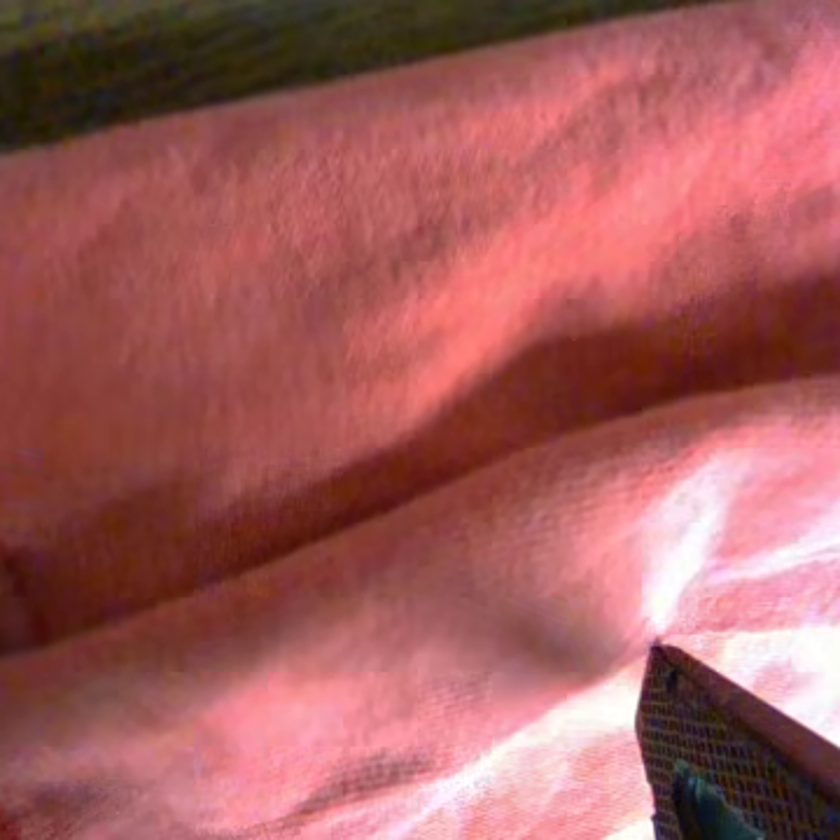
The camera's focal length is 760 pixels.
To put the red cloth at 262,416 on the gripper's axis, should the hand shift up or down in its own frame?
up
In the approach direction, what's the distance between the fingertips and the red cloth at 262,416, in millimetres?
around 6 mm
